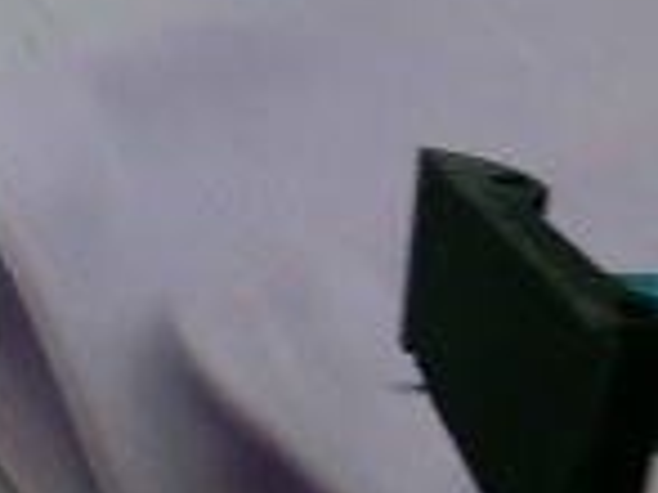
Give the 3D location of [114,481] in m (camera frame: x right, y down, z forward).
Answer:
(-0.030, 0.033, 0.134)

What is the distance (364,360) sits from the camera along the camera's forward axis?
16.8cm

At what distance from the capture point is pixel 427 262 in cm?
10.7

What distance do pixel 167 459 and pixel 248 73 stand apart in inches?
3.29

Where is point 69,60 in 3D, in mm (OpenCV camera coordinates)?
(-47, -34, 171)

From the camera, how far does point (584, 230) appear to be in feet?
0.710

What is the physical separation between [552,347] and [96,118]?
107 millimetres

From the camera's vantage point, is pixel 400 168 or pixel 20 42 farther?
pixel 400 168

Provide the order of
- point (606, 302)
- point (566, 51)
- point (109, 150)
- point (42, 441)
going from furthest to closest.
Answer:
point (566, 51)
point (109, 150)
point (42, 441)
point (606, 302)

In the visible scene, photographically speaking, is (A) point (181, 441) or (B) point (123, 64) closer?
(A) point (181, 441)

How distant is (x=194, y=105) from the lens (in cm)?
18.1

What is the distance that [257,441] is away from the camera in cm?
14.4

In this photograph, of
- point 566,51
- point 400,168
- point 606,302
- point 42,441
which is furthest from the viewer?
point 566,51

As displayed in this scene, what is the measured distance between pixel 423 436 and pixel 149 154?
65 mm

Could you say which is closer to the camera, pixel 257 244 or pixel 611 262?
pixel 257 244

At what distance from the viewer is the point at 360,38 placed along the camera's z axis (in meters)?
0.216

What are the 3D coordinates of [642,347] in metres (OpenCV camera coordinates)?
(0.021, 0.007, 0.076)

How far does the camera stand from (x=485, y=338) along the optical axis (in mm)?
93

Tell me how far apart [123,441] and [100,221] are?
0.038 meters

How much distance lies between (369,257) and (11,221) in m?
0.067

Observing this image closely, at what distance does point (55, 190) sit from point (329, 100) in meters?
0.066

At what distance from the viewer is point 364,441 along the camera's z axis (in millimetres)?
154

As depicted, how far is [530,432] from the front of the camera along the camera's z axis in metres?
0.086
